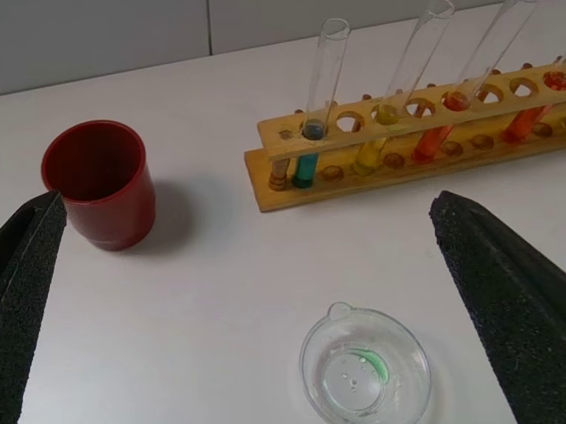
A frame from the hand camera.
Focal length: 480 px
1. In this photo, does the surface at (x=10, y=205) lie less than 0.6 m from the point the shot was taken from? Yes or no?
Yes
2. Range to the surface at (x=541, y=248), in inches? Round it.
Estimated at 18 in.
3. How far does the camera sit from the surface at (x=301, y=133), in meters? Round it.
The depth is 0.39 m.
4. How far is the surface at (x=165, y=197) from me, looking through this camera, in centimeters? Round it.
About 45 cm.
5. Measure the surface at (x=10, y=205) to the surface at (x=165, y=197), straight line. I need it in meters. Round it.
approx 0.15 m
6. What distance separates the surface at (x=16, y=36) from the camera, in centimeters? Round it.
Approximately 45 cm.
